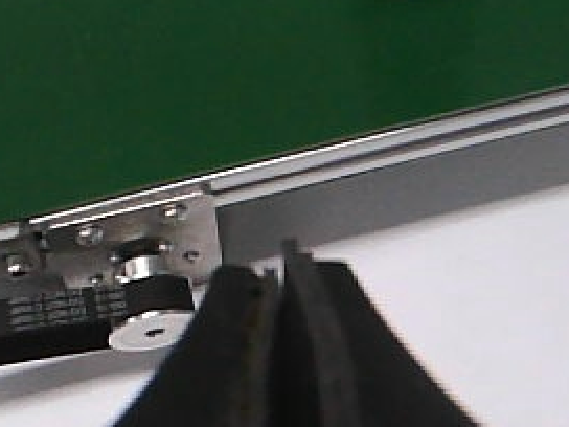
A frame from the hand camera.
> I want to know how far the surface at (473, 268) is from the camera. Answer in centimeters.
35.4 cm.
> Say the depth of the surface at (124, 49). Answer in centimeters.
30.9 cm.
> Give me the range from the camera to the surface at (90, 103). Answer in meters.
0.302 m.
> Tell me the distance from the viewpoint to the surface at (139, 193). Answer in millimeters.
290 mm.
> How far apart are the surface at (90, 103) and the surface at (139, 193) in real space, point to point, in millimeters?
33 mm.
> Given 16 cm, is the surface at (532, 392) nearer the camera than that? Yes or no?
No.
